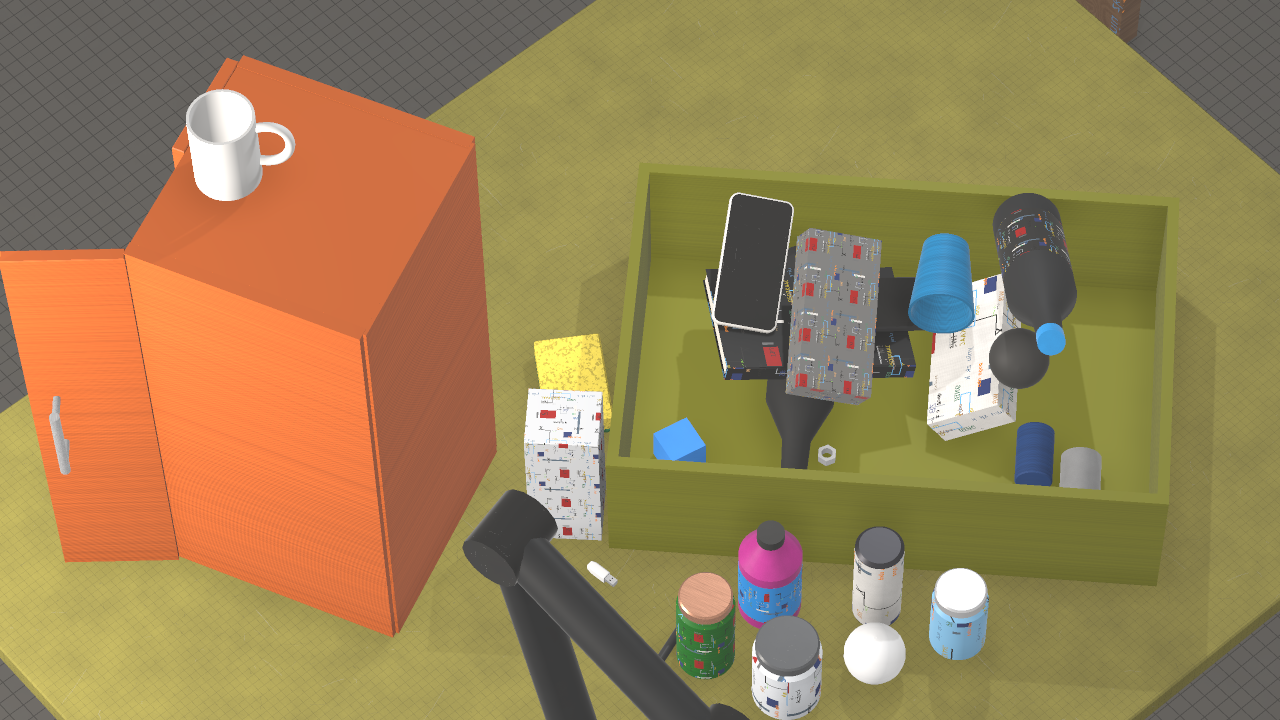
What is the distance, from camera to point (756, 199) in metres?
5.28

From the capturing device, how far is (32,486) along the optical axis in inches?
208.76

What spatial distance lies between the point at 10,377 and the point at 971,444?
5.593 ft

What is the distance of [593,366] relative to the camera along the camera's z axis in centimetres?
534.3

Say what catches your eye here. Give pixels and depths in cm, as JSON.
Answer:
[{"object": "mug", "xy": [229, 144], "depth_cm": 472.0}, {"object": "plug", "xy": [601, 573], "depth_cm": 521.7}]

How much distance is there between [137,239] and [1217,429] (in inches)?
50.61

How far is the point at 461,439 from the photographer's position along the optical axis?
516.4 centimetres

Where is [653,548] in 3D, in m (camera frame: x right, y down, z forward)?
(0.015, 0.207, 5.241)

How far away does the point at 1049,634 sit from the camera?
518.1cm

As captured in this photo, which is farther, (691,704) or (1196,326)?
(1196,326)

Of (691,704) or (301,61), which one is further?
(301,61)

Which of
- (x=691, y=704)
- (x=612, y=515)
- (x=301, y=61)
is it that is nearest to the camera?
(x=691, y=704)

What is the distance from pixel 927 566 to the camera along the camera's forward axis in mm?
5221

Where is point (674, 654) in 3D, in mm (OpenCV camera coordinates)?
(37, 319, 5173)

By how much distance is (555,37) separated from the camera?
563.7 cm

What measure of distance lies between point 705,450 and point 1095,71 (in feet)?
2.34

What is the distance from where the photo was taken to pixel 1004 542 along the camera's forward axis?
5165mm

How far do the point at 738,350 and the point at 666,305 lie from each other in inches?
8.14
